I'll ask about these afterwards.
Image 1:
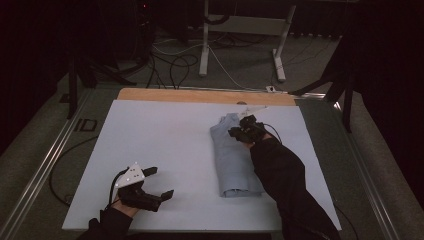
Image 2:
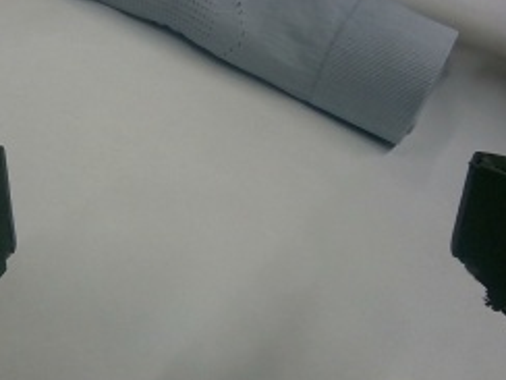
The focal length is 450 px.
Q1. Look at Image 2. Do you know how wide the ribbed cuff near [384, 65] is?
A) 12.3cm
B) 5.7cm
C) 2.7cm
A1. B

